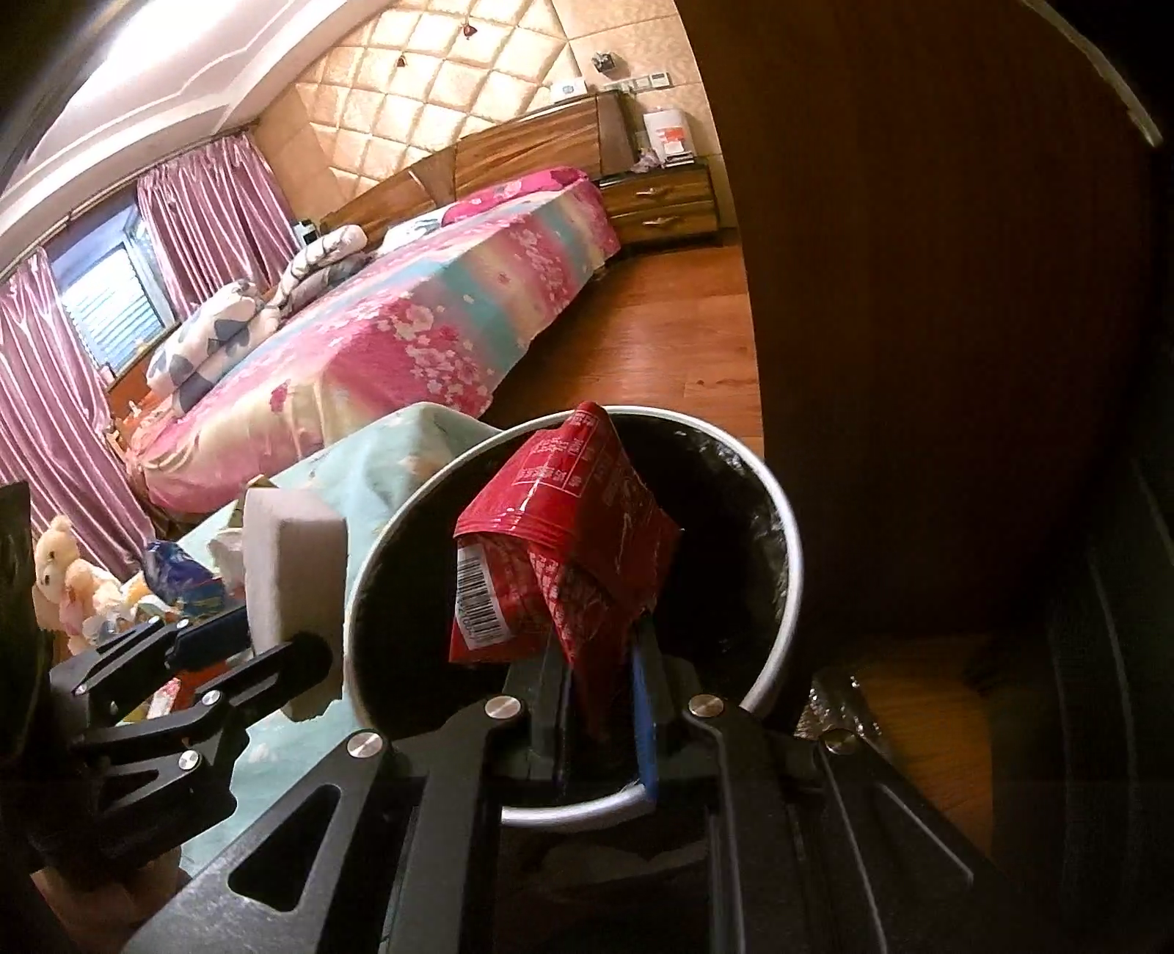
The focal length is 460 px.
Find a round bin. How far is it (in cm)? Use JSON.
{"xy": [401, 687], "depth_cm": 16.9}
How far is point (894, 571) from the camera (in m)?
0.40
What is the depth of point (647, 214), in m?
1.76
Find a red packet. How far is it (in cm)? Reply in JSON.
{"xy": [564, 544], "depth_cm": 10.9}
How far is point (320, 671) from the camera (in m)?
0.12
